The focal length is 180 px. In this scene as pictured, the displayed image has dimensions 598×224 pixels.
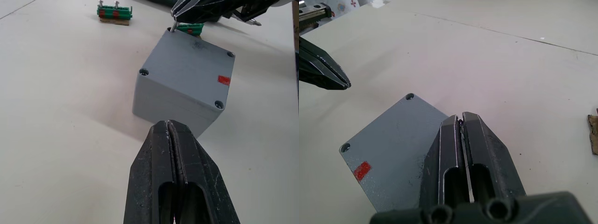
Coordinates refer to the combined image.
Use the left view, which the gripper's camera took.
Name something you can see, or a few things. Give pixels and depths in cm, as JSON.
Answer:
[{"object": "box", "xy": [156, 98], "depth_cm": 15.2}]

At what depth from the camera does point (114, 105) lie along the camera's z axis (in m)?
0.19

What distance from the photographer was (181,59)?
15.7 cm

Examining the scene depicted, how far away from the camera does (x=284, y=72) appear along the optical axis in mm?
272

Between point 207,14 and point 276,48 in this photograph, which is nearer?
point 207,14

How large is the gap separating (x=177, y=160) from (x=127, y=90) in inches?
5.69

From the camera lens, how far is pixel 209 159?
6.7 cm

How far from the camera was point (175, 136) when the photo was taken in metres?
0.08

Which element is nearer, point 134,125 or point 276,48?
point 134,125

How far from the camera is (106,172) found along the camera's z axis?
15.0 centimetres

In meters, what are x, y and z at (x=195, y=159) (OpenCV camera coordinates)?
(0.016, 0.017, 0.065)

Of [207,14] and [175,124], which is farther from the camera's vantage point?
[207,14]

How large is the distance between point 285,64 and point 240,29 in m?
0.09

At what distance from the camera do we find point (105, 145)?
0.533ft

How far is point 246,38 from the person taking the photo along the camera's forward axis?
0.30 metres

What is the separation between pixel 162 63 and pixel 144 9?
0.19 m

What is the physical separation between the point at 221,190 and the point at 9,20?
0.30 m

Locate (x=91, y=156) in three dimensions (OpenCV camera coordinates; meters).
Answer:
(-0.049, 0.038, 0.155)
